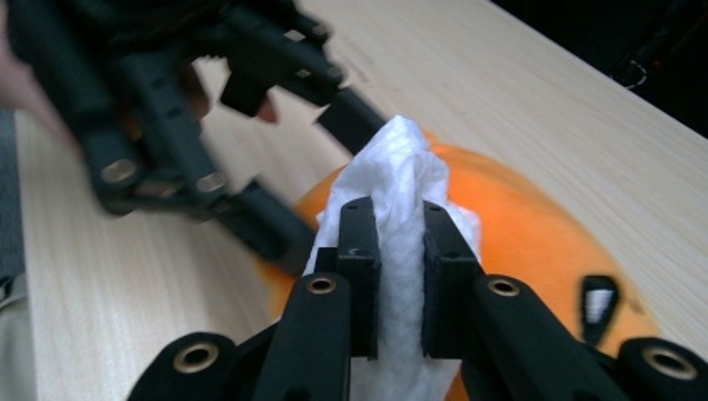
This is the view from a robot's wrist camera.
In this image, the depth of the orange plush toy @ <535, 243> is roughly 10.2 centimetres.
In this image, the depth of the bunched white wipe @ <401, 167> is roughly 9.4 centimetres.
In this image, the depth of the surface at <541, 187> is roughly 28.9 centimetres.
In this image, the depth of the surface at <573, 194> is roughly 29.1 centimetres.
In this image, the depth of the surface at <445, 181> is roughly 11.1 centimetres.
